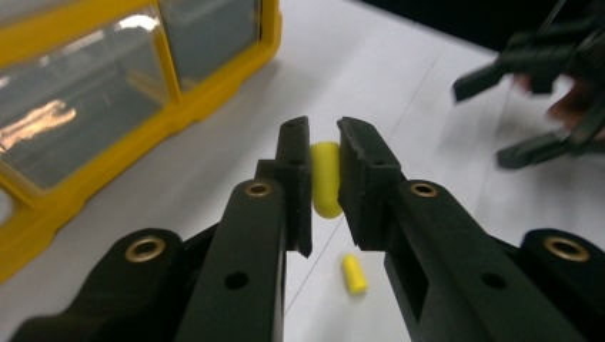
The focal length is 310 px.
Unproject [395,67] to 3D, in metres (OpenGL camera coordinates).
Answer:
(0.111, 0.124, -0.369)

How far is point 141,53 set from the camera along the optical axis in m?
0.206

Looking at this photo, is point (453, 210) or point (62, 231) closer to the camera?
point (453, 210)

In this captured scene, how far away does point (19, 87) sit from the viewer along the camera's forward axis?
6.04 inches

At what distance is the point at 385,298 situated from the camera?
20.6 cm

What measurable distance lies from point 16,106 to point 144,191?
93 millimetres

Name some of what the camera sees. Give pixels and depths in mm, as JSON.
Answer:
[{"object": "small yellow foam earplug", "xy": [326, 177], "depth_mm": 94}, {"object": "loose earplug", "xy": [353, 274], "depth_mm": 202}]

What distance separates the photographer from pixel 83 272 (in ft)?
0.630

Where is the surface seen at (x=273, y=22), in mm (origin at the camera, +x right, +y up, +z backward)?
(-29, 148, -306)

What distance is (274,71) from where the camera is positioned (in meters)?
0.334

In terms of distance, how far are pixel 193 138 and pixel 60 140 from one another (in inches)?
3.76

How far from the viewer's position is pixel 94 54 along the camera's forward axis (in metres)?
0.172

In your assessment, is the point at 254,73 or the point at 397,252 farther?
the point at 254,73

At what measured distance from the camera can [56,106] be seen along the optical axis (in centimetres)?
17.4

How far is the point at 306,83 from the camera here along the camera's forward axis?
0.330m

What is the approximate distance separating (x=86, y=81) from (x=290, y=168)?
0.169 meters

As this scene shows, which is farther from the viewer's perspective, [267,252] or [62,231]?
[62,231]
